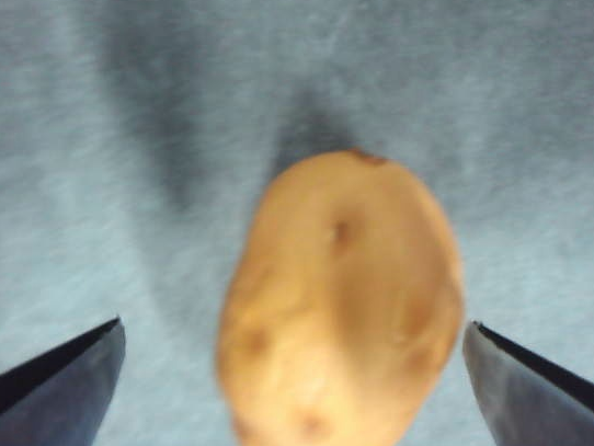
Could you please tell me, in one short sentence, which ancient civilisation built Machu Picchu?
Machu Picchu was built by the Inca civilisation.

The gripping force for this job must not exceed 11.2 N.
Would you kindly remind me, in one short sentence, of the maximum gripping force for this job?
The maximum gripping force is 11.2 N.

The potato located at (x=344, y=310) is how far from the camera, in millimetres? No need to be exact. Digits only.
119

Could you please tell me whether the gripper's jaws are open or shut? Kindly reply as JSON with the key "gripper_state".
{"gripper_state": "open"}

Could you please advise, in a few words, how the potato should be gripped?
Gently but firmly, around its sides.

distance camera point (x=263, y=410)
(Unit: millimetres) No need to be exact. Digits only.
132

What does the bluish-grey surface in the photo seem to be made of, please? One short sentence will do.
It seems to be made of soft fabric.

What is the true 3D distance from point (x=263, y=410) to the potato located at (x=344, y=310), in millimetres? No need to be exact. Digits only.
38

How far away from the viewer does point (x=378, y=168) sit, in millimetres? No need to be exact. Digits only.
132

